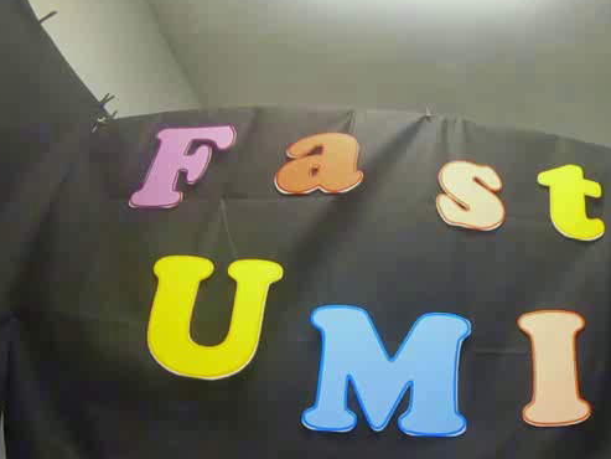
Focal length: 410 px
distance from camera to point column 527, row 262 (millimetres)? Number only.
952
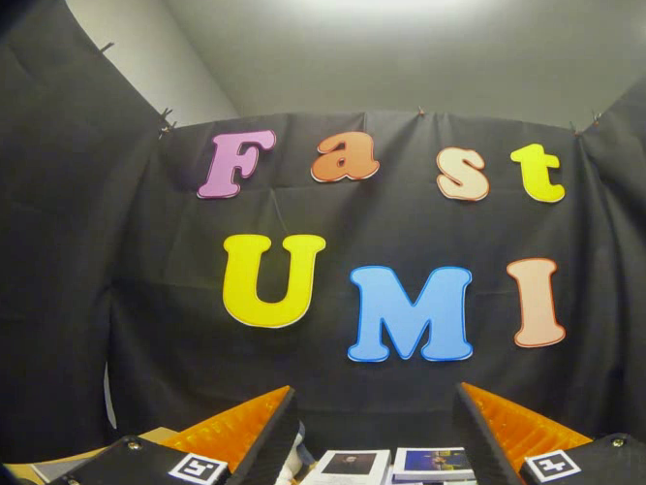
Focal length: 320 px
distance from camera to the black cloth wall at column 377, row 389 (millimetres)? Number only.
813
